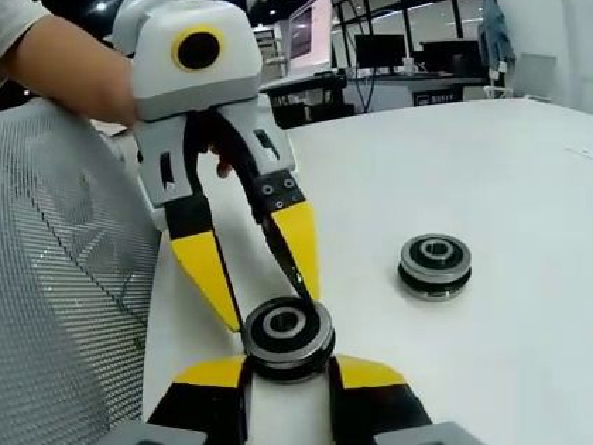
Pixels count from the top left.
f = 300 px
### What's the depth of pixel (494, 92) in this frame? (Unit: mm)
~1430 mm

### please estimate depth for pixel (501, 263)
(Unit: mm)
~161 mm

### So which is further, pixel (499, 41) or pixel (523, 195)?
pixel (499, 41)

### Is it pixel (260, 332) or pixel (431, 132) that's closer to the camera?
pixel (260, 332)

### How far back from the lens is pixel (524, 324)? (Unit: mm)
~116 mm

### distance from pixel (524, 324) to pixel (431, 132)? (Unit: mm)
~412 mm

